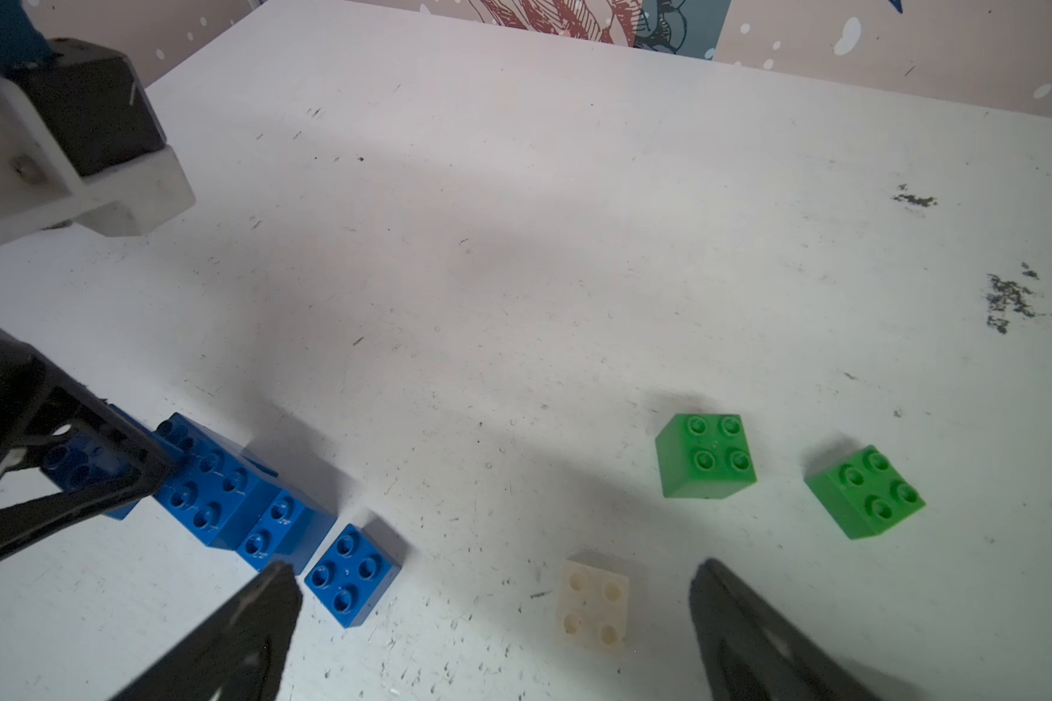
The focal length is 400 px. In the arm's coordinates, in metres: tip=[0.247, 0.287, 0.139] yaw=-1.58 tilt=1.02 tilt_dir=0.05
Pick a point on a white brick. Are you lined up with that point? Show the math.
White brick: at (594, 612)
Spot straight below the gripper: (520, 600)
Offset right in the picture ≈ 0.034 m
Offset up in the picture ≈ -0.004 m
Picture right, in the arm's axes = (cos(yaw), sin(yaw)) = (cos(-1.58), sin(-1.58)) = (-0.009, -1.000)
Picture up, in the arm's axes = (-sin(yaw), cos(yaw)) = (1.000, -0.009)
Move = offset right × picture right + offset up × picture up = 0.034 × (-0.009, -1.000) + (-0.004) × (1.000, -0.009) = (-0.004, -0.034) m
Goal = tip + move = (0.247, 0.287) + (-0.004, -0.034) = (0.243, 0.253) m
Distance to move = √((-0.004)² + (-0.034)²) = 0.034 m
Lined up (within 0.02 m)? 0.034 ≥ 0.02, so no
